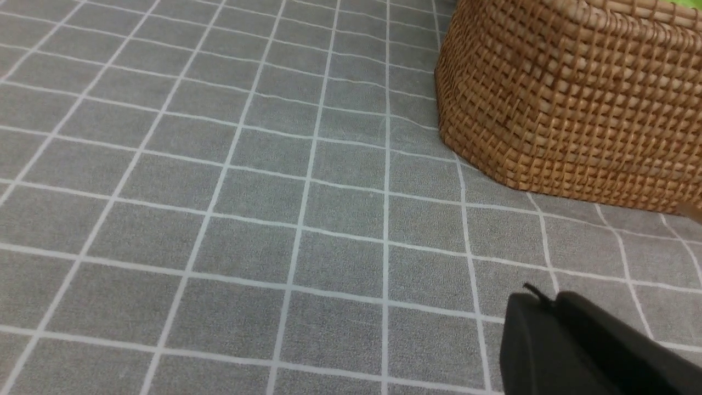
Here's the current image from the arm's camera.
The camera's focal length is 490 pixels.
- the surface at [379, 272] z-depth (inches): 10
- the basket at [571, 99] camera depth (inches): 11
